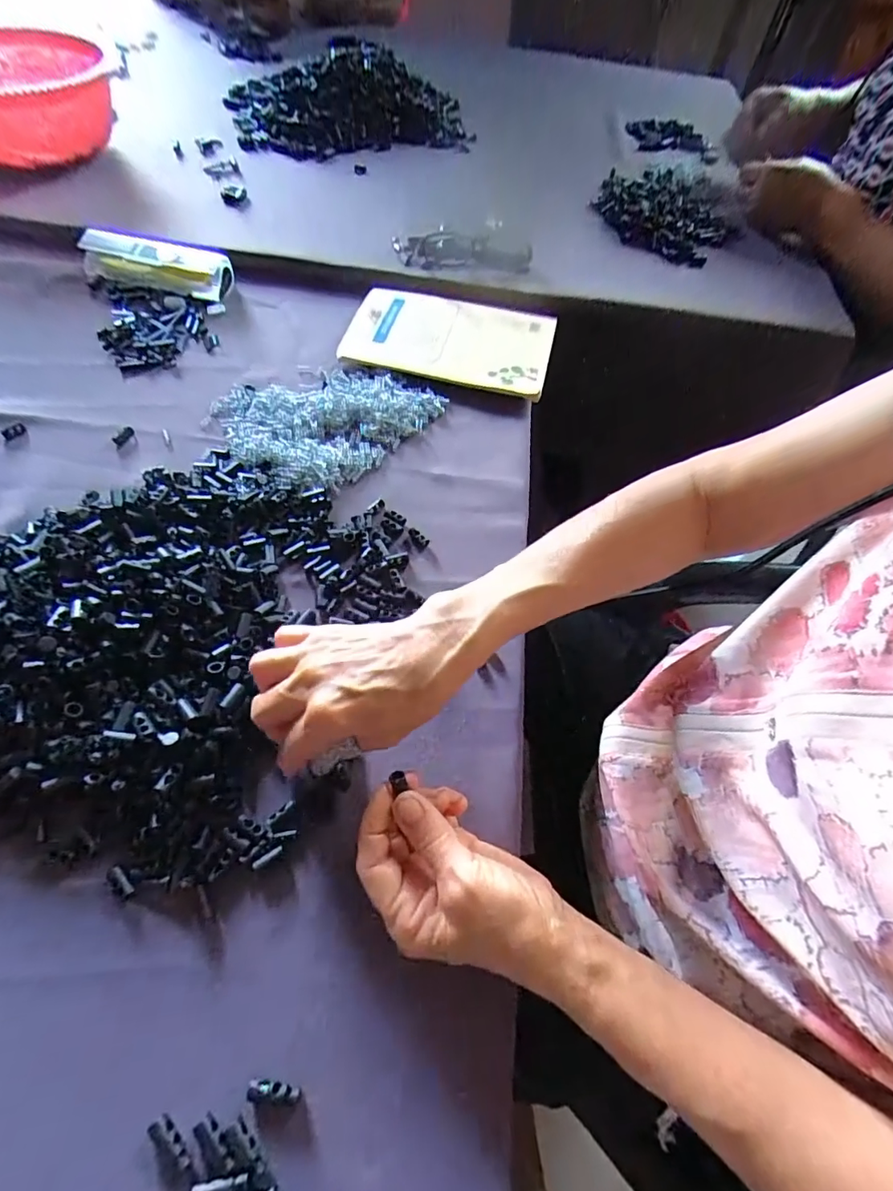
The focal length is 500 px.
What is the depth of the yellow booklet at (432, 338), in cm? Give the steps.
Endpoints: (351, 320), (549, 360)
Real span ≈ 21.0 cm
Span in pixels = √((549 − 351)² + (360 − 320)²) = 202 px
Depth = focal length × real span / span in pixels = 500 × 21.0 / 202 = 52.0 cm
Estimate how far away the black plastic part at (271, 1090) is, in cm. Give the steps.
Endpoints: (246, 1091), (302, 1094)
Real span ≈ 2.7 cm
Span in pixels = √((302 − 246)² + (1094 − 1091)²) = 56 px
Depth = focal length × real span / span in pixels = 500 × 2.7 / 56 = 24.1 cm
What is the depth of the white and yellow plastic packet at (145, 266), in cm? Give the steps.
Endpoints: (78, 248), (233, 279)
Real span ≈ 16.9 cm
Span in pixels = √((233 − 78)² + (279 − 248)²) = 158 px
Depth = focal length × real span / span in pixels = 500 × 16.9 / 158 = 53.5 cm
